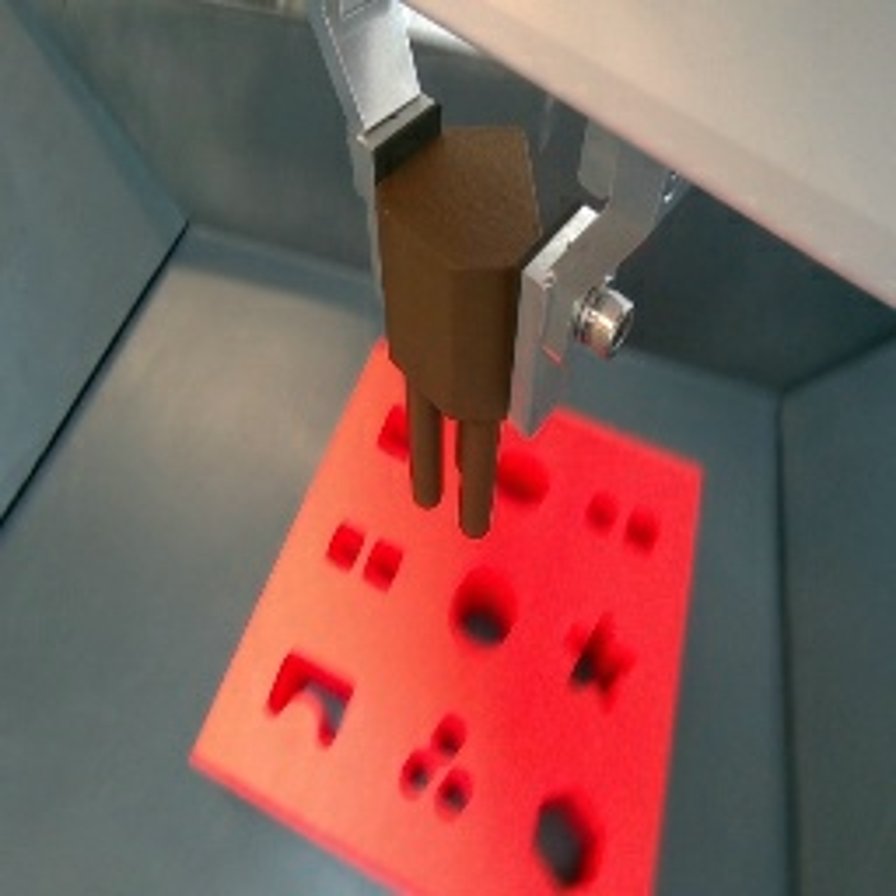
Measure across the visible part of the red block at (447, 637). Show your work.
Real size ≈ 22.8 cm
Edge pixels: (274, 568), (671, 727)
Apparent size = √((671 - 274)² + (727 - 568)²) = 428 px
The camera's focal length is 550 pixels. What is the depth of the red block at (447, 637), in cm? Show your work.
Depth = focal length · real size / apparent size = 550 · 22.8 / 428 = 29.3 cm
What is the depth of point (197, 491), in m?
0.398
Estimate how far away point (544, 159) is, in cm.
38.8
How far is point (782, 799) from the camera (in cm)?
31.4
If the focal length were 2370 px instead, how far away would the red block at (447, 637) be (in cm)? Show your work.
Depth = focal length · real size / apparent size = 2370 · 22.8 / 428 = 126.3 cm
